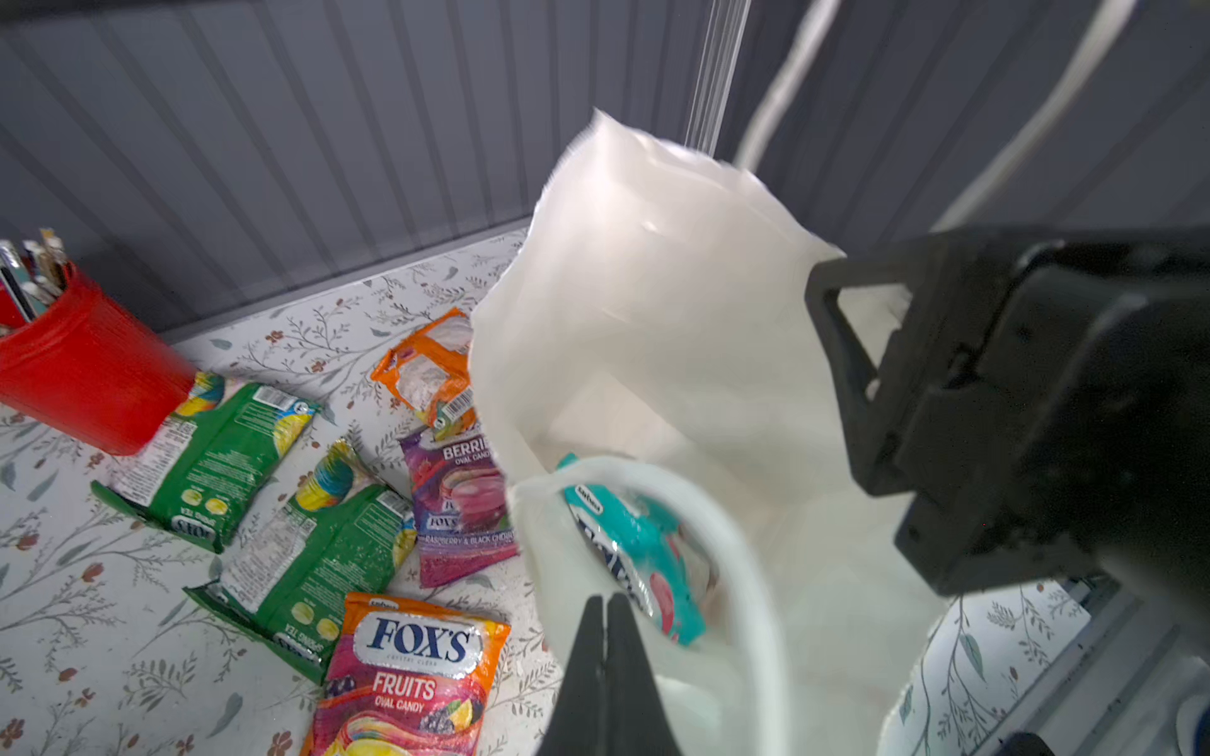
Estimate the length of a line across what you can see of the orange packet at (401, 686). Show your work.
Real span ≈ 12.1 cm
Edge pixels: (329, 667), (484, 709)
Span in pixels = √((484 - 329)² + (709 - 667)²) = 161 px
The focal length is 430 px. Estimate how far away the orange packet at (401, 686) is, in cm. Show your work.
Distance = focal length × real span / span in pixels = 430 × 12.1 / 161 = 32.3 cm
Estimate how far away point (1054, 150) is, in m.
0.361
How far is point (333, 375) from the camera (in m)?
0.488
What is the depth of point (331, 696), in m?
0.311
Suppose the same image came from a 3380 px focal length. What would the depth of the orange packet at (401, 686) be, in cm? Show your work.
Distance = focal length × real span / span in pixels = 3380 × 12.1 / 161 = 254.0 cm
